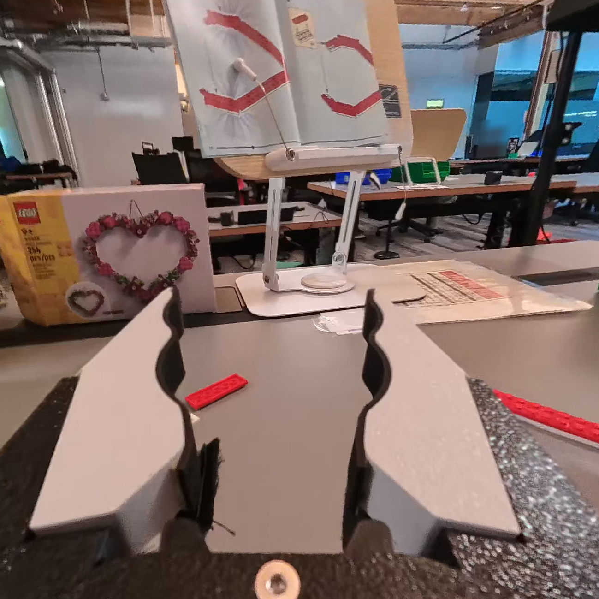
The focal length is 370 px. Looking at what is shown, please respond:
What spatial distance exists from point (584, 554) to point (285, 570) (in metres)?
0.046

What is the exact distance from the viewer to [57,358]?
1.083 ft

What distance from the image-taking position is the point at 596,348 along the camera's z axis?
0.351 meters

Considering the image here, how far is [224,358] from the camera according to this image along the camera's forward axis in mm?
332

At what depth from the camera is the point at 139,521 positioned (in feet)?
0.197

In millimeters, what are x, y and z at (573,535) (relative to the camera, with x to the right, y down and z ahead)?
(43, 38, 60)

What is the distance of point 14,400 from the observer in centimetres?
27.0

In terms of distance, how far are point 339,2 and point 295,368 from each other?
40.0cm

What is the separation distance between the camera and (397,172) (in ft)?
7.301

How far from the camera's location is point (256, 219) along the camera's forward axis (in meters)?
1.691

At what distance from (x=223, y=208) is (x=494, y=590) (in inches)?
81.48

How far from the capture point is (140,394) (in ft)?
0.265

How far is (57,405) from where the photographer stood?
77 mm

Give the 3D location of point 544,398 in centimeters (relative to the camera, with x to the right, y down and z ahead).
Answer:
(17.5, 7.5, 28.1)

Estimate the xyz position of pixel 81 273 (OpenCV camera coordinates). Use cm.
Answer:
(-23.8, -2.6, 38.5)
